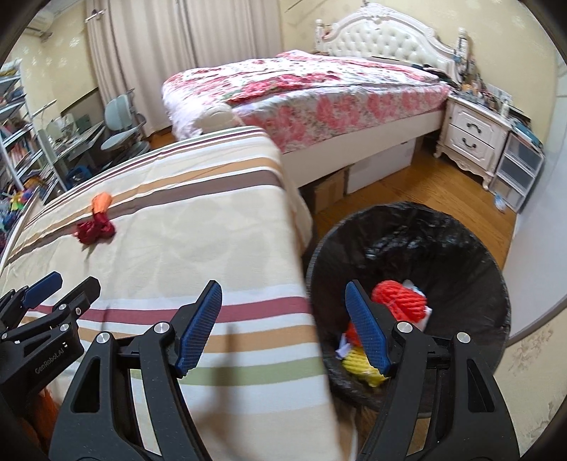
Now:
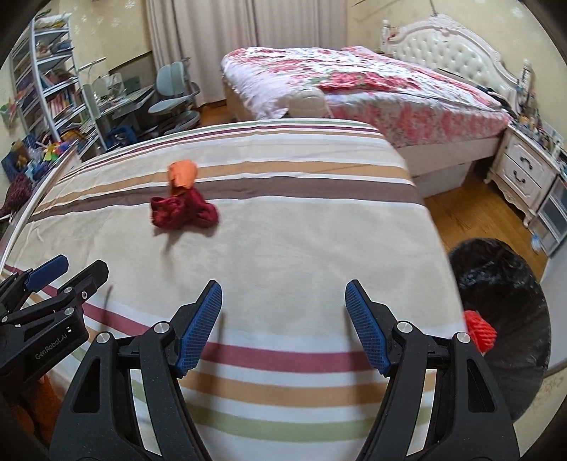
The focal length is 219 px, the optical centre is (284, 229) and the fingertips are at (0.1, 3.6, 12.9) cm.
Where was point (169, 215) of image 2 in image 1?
[85, 233]
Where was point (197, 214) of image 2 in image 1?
[100, 230]
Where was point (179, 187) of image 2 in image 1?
[96, 213]
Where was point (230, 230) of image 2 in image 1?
[120, 236]
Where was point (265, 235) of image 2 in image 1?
[137, 234]
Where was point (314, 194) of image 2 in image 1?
[177, 198]
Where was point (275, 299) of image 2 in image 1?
[133, 276]
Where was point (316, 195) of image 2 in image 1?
[178, 199]
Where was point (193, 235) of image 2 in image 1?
[101, 245]
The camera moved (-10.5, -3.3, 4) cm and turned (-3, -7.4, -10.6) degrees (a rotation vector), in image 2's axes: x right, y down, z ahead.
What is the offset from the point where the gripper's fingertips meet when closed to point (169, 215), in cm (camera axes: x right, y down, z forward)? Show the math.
Same point in image 1: (85, 233)
Lens distortion: too large to triangulate
Depth ≈ 15.9 cm
Right of the camera ≈ -9.3 cm
Down from the camera ≈ -1.1 cm
From the fingertips = (right, down, depth) − fingertips = (-9.3, -1.1, 15.9) − (0.1, 3.6, 12.9) = (-9.4, -4.7, 3.0) cm
Between the fingers? no
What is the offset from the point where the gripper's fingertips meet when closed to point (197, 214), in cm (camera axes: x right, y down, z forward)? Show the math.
Same point in image 1: (100, 230)
Lens distortion: too large to triangulate
Depth ≈ 16.2 cm
Right of the camera ≈ -6.8 cm
Down from the camera ≈ -1.1 cm
From the fingertips = (right, down, depth) − fingertips = (-6.8, -1.1, 16.2) − (0.1, 3.6, 12.9) = (-6.9, -4.7, 3.3) cm
Between the fingers? no
